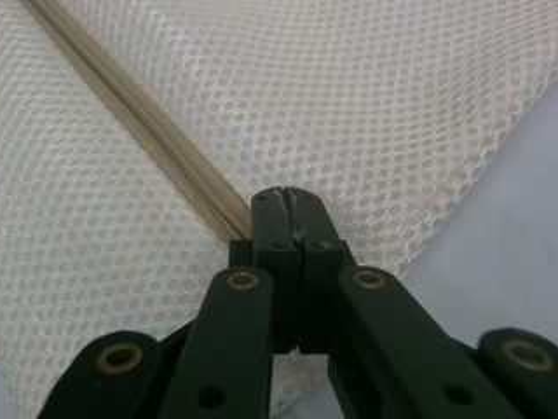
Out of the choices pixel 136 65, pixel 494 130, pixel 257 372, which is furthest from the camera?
pixel 136 65

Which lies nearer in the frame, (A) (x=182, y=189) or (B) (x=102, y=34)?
(A) (x=182, y=189)

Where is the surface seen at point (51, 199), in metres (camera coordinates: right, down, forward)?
(-0.062, -0.003, 0.100)

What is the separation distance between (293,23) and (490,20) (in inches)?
2.75

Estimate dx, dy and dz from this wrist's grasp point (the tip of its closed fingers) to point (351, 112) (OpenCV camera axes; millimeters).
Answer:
(18, -35, 0)

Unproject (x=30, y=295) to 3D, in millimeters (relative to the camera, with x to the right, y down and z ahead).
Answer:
(-64, 22, 94)

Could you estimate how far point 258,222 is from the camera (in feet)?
0.275

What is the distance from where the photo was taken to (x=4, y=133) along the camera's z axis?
114 millimetres

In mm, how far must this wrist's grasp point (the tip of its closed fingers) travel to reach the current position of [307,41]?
68

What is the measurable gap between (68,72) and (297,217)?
0.101m

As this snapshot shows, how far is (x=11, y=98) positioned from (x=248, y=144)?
0.083 metres

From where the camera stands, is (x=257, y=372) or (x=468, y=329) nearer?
(x=257, y=372)

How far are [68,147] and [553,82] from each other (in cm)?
15.5

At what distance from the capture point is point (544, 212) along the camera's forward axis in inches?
4.47

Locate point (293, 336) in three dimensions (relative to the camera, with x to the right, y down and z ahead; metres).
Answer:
(0.003, 0.026, 0.079)

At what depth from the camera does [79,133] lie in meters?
0.112

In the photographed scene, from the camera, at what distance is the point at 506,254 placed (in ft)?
0.361

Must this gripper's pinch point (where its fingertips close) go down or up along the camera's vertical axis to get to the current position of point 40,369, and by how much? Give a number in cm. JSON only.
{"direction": "down", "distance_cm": 3.2}

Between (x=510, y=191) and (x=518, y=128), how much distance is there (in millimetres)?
21

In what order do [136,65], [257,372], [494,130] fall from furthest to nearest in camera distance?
[136,65], [494,130], [257,372]

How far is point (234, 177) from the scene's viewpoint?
0.338ft

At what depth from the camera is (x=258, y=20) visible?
0.141 metres

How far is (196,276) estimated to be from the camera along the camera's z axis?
0.302 ft

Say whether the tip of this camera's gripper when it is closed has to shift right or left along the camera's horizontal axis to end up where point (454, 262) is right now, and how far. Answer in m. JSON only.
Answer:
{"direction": "right", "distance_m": 0.046}

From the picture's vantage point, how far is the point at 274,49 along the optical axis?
12.9 cm
